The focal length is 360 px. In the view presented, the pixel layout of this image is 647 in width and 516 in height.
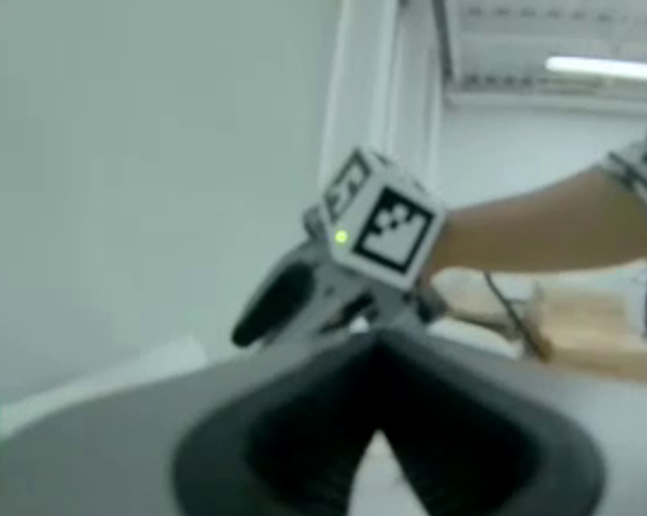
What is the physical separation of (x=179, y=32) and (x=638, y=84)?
397.8 cm

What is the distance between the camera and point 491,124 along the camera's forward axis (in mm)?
3219

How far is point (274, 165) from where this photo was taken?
0.920 meters

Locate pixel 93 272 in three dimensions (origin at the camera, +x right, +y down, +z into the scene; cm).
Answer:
(-34.4, 3.6, 51.9)

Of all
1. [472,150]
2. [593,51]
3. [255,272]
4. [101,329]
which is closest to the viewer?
[101,329]

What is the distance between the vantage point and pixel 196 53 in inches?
22.74

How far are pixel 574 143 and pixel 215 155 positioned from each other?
366.2 cm

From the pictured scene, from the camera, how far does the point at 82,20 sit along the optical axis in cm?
37.5

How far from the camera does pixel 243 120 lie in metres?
0.757

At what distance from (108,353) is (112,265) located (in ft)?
0.484

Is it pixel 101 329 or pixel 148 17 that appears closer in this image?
pixel 148 17

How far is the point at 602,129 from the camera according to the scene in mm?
2847

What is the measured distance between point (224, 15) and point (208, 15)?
5.2 centimetres

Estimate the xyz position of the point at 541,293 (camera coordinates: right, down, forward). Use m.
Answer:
(1.298, 0.276, 2.003)

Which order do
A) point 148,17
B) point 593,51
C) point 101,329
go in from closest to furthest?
point 148,17 → point 101,329 → point 593,51

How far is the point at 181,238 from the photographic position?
0.675m

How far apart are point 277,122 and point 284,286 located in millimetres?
671

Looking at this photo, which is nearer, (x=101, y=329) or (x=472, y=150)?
(x=101, y=329)

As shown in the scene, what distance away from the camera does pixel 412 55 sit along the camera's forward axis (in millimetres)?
1960

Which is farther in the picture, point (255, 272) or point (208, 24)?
point (255, 272)

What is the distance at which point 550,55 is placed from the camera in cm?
229.5

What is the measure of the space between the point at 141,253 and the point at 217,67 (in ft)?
1.248

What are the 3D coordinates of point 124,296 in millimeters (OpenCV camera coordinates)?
(-325, 74, 582)
